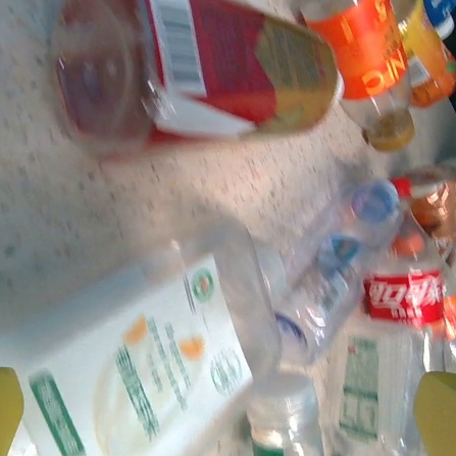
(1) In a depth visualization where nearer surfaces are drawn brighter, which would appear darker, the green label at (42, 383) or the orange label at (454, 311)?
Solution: the orange label
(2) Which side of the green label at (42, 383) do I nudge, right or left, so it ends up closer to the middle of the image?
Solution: left
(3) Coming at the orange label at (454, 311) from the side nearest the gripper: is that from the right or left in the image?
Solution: left
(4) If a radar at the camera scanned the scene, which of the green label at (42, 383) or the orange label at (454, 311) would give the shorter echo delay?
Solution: the green label
